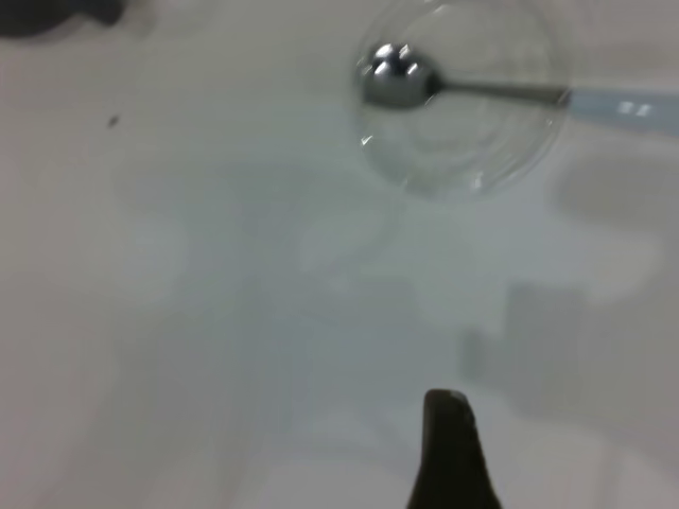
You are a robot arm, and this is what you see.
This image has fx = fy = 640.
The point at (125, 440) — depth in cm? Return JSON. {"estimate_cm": 33.7}
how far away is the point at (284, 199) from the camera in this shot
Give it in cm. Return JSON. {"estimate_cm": 30.5}
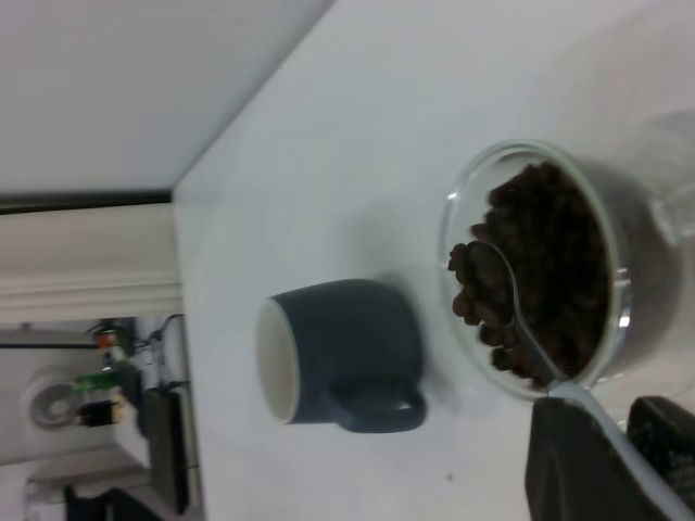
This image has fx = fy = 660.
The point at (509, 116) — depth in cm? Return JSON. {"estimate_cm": 32.9}
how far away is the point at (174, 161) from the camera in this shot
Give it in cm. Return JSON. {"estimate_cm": 85.3}
